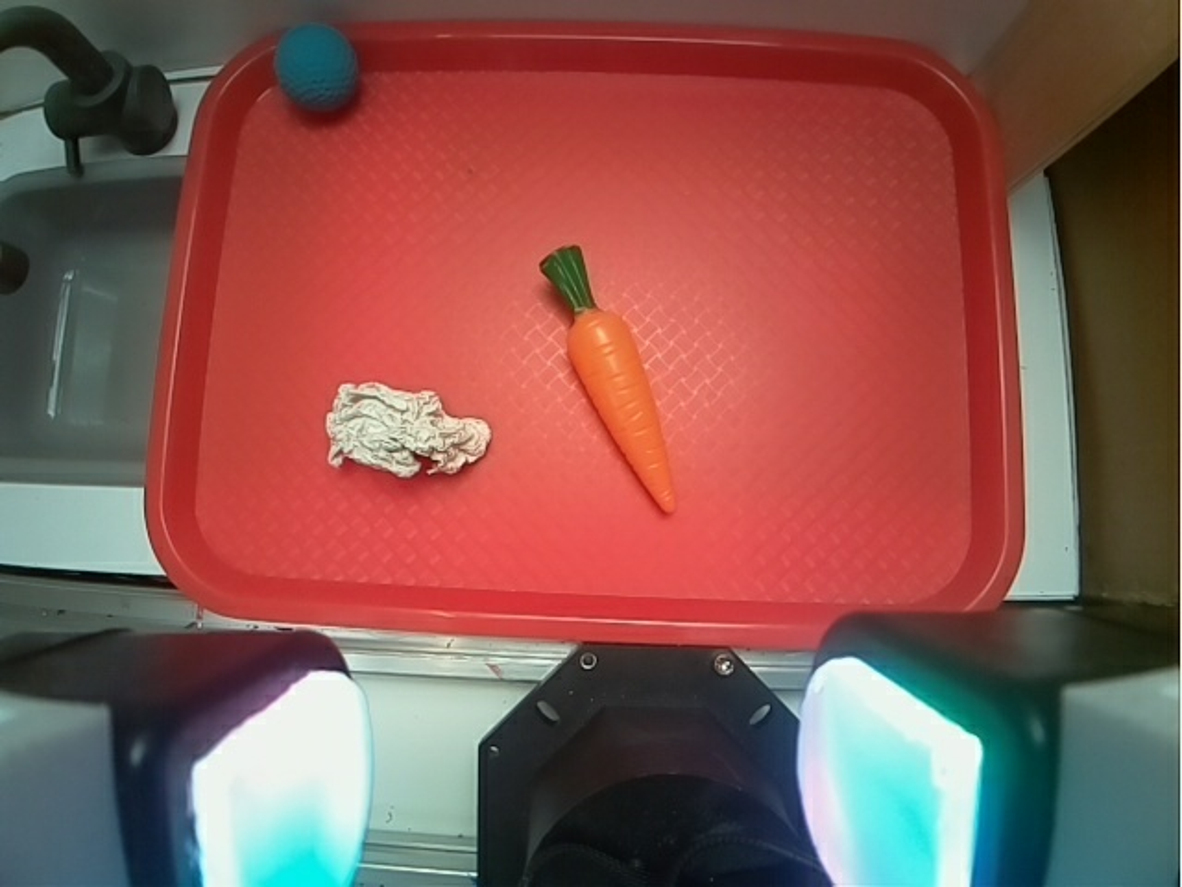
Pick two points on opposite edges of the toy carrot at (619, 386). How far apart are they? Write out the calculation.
Actual size ≈ 12.5 cm
Edges: (552, 251), (673, 492)
Apparent size = √((673 - 552)² + (492 - 251)²) = 270 px
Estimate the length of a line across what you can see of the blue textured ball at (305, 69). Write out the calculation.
Actual size ≈ 4.2 cm
Edges: (276, 69), (359, 69)
Apparent size = 359 - 276 = 83 px
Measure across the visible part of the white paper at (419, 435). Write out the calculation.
Actual size ≈ 7.5 cm
Edges: (325, 420), (486, 446)
Apparent size = √((486 - 325)² + (446 - 420)²) = 163 px
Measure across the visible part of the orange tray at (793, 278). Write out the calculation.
Actual size ≈ 41.9 cm
Edges: (167, 316), (1016, 348)
Apparent size = √((1016 - 167)² + (348 - 316)²) = 850 px
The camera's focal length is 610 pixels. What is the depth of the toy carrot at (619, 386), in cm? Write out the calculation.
Depth = focal length · actual size / apparent size = 610 · 12.5 / 270 = 28.2 cm
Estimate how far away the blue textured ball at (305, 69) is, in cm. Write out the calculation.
Depth = focal length · actual size / apparent size = 610 · 4.2 / 83 = 30.9 cm
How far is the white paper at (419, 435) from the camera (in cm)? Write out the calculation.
Depth = focal length · actual size / apparent size = 610 · 7.5 / 163 = 28.1 cm
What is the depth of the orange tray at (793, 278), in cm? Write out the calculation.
Depth = focal length · actual size / apparent size = 610 · 41.9 / 850 = 30.1 cm
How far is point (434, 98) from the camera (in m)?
0.314
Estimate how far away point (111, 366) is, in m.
0.307
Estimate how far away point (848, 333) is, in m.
0.298
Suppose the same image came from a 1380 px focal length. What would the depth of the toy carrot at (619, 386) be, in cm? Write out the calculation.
Depth = focal length · actual size / apparent size = 1380 · 12.5 / 270 = 63.9 cm
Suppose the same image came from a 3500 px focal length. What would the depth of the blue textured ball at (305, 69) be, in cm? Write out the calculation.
Depth = focal length · actual size / apparent size = 3500 · 4.2 / 83 = 177.1 cm
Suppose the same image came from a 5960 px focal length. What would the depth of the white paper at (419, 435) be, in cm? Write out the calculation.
Depth = focal length · actual size / apparent size = 5960 · 7.5 / 163 = 274.2 cm
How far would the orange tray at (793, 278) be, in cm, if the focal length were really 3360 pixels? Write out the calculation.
Depth = focal length · actual size / apparent size = 3360 · 41.9 / 850 = 165.6 cm
